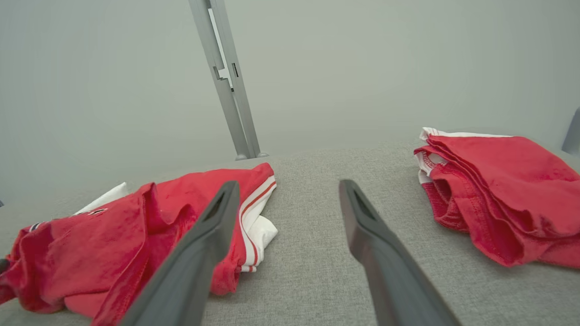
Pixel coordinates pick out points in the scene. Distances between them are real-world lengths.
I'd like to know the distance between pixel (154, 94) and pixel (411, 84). A straight line from pixel (154, 94) to pixel (411, 84) would be 70.4 cm long.
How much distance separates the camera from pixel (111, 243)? The image puts pixel (111, 243) at a depth of 20.4 cm.
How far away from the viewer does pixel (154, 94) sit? In camera coordinates, pixel (154, 94) has a depth of 69.4 cm.
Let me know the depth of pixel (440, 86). The range from the camera to pixel (440, 86) is 67.9 cm.
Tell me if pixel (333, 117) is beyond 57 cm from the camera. Yes.
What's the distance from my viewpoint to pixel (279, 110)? The distance between the lens and pixel (279, 110) is 70.9 cm.
